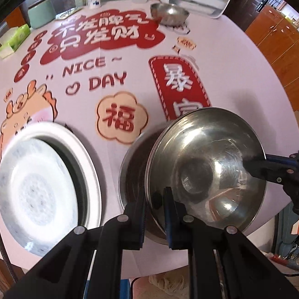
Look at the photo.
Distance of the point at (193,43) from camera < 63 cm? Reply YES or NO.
YES
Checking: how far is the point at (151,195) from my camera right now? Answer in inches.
4.2 in
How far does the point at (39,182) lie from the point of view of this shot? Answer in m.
0.161 m
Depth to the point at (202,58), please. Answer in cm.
26.9 cm
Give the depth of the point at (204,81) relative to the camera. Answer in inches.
9.8 in
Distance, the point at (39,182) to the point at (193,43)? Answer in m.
0.443 m
